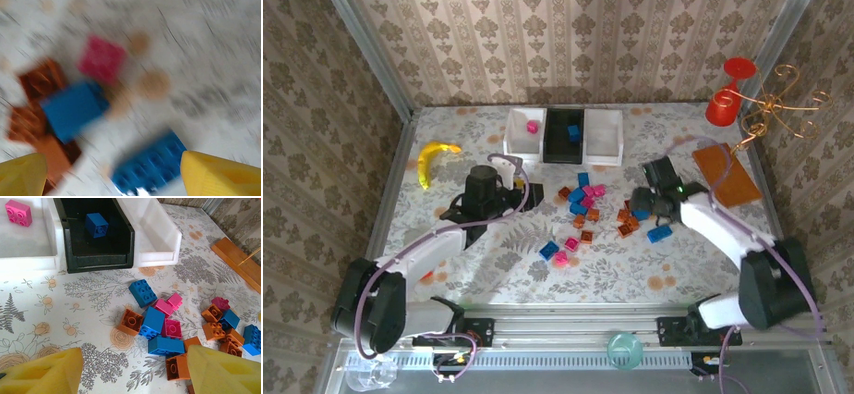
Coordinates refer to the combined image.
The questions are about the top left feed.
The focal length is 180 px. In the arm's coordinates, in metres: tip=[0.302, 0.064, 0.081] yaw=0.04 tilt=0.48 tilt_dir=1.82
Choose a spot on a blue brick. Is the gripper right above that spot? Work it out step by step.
Blue brick: at (150, 166)
Going straight down, the gripper lands at: (121, 133)
Offset right in the image ≈ 0.023 m
Offset up in the image ≈ -0.022 m
Image right, in the arm's axes = (cos(yaw), sin(yaw)) = (cos(0.04), sin(0.04)) = (0.999, 0.040)
Image up, in the arm's axes = (-sin(yaw), cos(yaw)) = (-0.040, 0.999)
Move = offset right × image right + offset up × image up = 0.023 × (0.999, 0.040) + (-0.022) × (-0.040, 0.999) = (0.024, -0.021) m
Goal = tip + move = (0.302, 0.064) + (0.024, -0.021) = (0.326, 0.043) m
Length of the move = √(0.024² + (-0.021)²) = 0.032 m
Lined up (within 0.02 m)? 0.032 ≥ 0.02, so no
